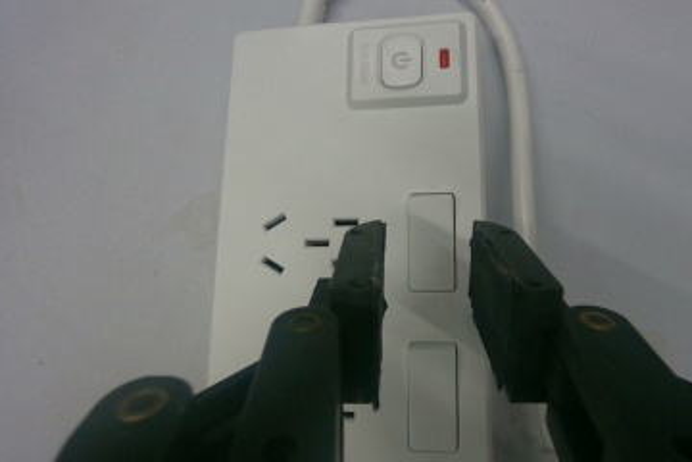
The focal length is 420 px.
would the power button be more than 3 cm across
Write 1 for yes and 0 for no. 0
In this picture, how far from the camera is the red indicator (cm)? 13.3
